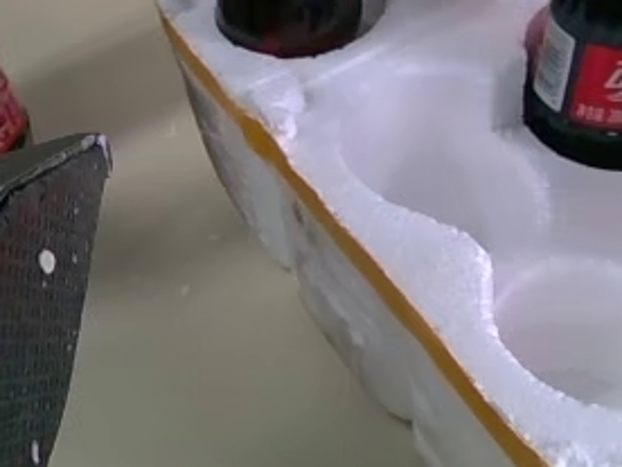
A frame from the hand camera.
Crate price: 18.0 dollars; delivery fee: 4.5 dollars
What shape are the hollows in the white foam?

The hollows are rounded, like circular wells.

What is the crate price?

The crate price is 18.0 dollars.

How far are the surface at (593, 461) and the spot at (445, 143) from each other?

5.0 inches

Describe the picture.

A white foam holder with rounded hollows and an orange-brown edge holds dark bottles on a beige surface, with a dark textured gripper finger at the left.

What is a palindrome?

A palindrome is a word or phrase that reads the same forwards and backwards.

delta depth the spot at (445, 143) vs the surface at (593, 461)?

3.8 inches

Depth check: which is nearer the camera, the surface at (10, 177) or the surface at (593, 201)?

the surface at (10, 177)

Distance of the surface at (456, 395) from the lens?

9.6 inches

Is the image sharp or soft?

Somewhat soft and grainy.

